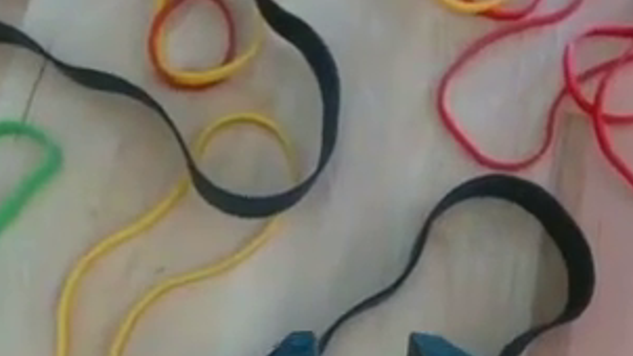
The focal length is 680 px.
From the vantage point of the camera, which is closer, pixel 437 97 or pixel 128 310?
pixel 128 310

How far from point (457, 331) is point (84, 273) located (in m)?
0.112

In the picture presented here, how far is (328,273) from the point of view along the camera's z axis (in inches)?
7.95

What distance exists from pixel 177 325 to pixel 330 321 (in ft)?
0.147

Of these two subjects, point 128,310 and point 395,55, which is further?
point 395,55

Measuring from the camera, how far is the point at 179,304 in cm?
19.9

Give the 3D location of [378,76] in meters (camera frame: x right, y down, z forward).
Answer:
(0.020, -0.032, 0.224)

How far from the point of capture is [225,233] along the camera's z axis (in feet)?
0.677

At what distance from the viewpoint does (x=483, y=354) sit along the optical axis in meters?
0.194

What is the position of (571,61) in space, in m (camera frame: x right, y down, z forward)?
(0.082, -0.037, 0.224)

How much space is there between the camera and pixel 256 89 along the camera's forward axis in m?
0.222

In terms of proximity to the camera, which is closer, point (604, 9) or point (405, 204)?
point (405, 204)

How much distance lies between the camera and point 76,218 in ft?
0.681

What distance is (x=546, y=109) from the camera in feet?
0.722

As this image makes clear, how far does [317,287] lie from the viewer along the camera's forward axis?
20.0 cm

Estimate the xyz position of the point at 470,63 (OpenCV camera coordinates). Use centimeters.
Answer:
(5.0, -3.6, 22.6)

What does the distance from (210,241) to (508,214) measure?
91 millimetres

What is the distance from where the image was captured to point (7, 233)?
20.6 centimetres

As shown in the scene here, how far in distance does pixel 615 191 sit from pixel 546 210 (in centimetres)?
2.4

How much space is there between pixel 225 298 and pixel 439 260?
65 millimetres

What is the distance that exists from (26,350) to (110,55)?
97 millimetres
